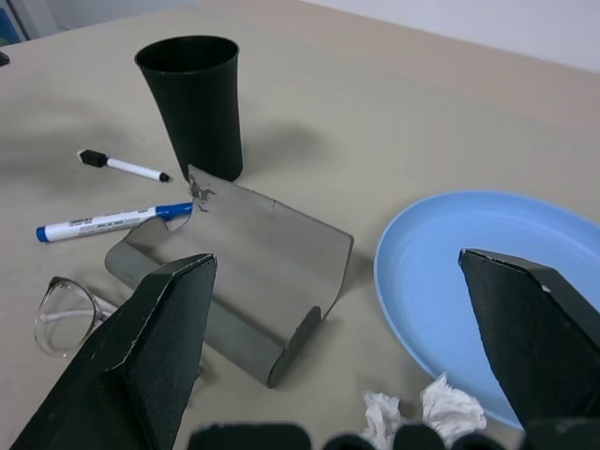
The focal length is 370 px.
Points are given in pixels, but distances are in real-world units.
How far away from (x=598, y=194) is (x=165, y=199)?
1.301 ft

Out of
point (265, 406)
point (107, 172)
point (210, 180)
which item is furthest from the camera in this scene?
point (107, 172)

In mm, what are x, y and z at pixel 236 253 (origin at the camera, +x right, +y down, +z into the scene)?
(-45, 22, 288)

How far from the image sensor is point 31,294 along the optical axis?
0.881 ft

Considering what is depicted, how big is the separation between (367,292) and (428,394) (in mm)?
85

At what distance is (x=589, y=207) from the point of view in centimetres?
32.3

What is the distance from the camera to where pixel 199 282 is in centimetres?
9.2

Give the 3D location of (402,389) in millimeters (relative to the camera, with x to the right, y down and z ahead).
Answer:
(63, 95, 213)

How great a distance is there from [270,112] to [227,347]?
0.305 meters

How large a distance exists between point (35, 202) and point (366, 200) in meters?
0.305

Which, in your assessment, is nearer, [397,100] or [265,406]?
[265,406]

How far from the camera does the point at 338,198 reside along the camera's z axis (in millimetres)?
331

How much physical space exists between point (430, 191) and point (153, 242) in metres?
0.242

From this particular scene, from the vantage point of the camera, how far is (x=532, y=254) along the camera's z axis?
27.9 cm

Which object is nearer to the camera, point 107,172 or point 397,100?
point 107,172

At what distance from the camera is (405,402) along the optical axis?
8.21 inches

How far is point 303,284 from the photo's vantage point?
265mm

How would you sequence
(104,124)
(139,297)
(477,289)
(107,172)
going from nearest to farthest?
(139,297), (477,289), (107,172), (104,124)

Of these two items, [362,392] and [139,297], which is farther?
[362,392]

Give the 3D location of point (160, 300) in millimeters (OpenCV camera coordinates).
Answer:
(-26, 15, 71)

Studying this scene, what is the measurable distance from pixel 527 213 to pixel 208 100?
26.7 centimetres

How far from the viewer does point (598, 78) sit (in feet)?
1.667

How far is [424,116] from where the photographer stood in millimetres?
430
